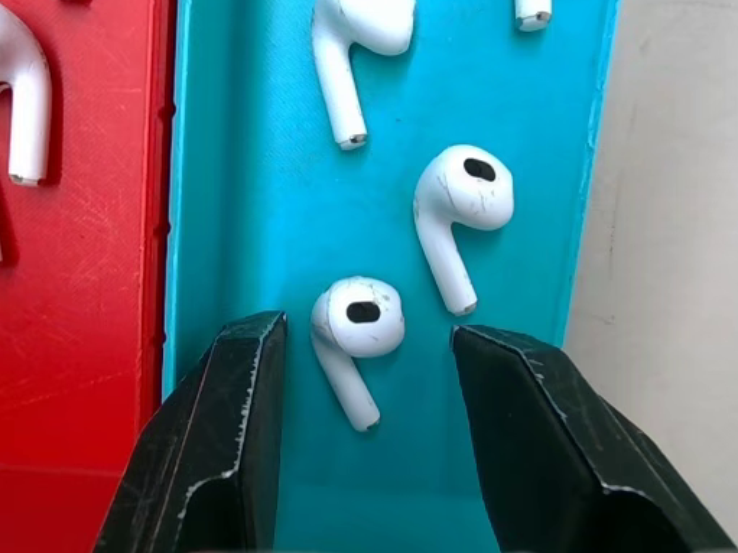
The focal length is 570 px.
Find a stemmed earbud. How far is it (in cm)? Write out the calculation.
Location: (358, 322)
Endpoints: (336, 395), (371, 279)
Size in the image = √((371 - 336)² + (395 - 279)²) = 121 px
Real size ≈ 2.3 cm
Distance = focal length · real size / size in the image = 570 · 2.3 / 121 = 10.8 cm
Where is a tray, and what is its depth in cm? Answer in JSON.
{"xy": [282, 214], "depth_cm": 10.6}
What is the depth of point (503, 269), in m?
0.105
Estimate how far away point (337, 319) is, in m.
0.098
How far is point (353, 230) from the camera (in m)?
0.106
